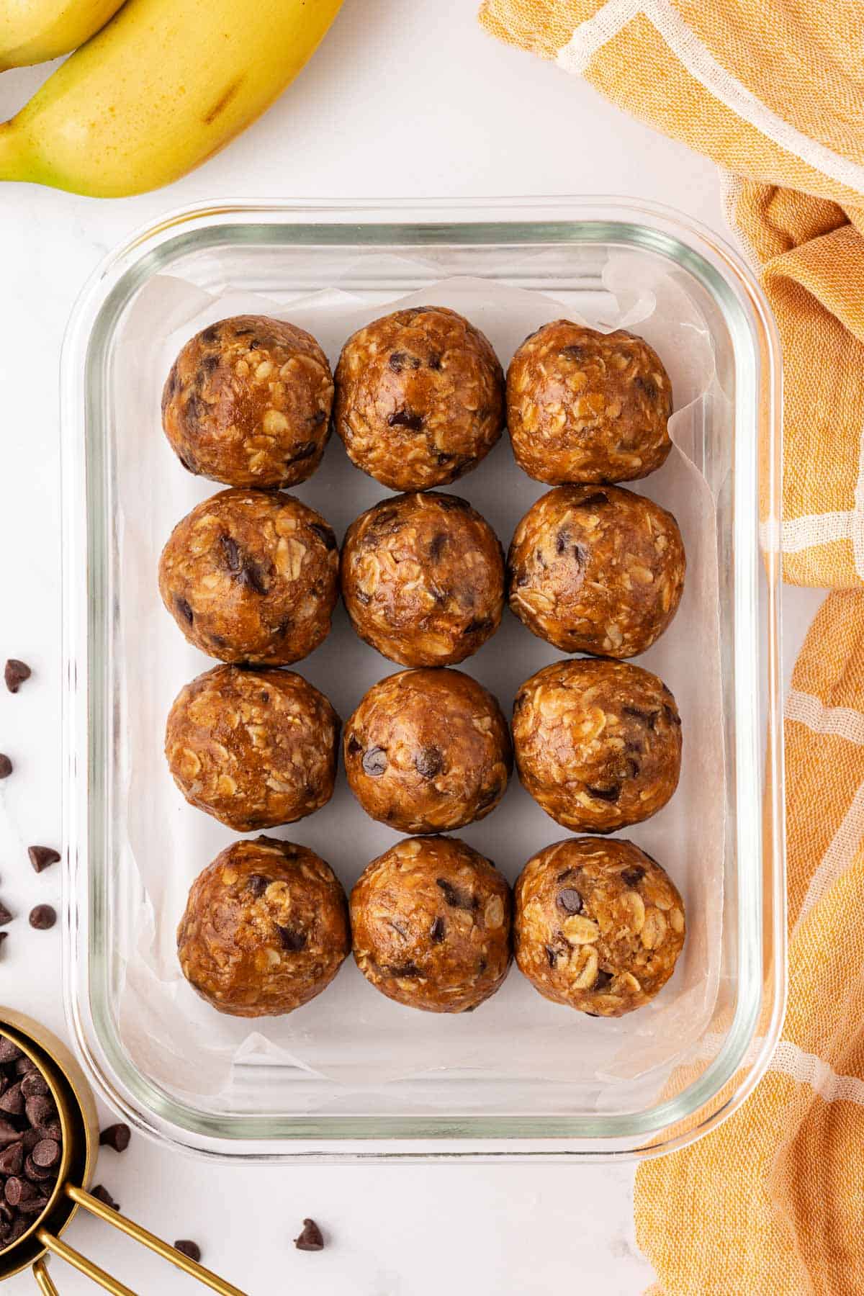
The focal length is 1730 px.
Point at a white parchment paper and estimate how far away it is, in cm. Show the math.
Location: (345, 667)
Edge pixels: (384, 259), (390, 1082)
Apparent size = sqrt((390 - 384)^2 + (1082 - 259)^2) = 823 px
Physical size: about 19.2 cm
Depth = focal length * physical size / apparent size = 1730 * 19.2 / 823 = 40.4 cm
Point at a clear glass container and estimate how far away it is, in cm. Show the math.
Location: (140, 672)
Edge pixels: (387, 205), (451, 1158)
Apparent size = sqrt((451 - 387)^2 + (1158 - 205)^2) = 955 px
Physical size: about 22.0 cm
Depth = focal length * physical size / apparent size = 1730 * 22.0 / 955 = 39.9 cm
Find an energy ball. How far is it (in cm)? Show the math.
Location: (419, 398)
Edge pixels: (406, 489), (432, 306)
Apparent size = sqrt((432 - 406)^2 + (489 - 306)^2) = 185 px
Physical size: about 3.9 cm
Depth = focal length * physical size / apparent size = 1730 * 3.9 / 185 = 36.5 cm
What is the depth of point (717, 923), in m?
0.398
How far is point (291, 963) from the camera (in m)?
0.367
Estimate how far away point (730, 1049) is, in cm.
39.0
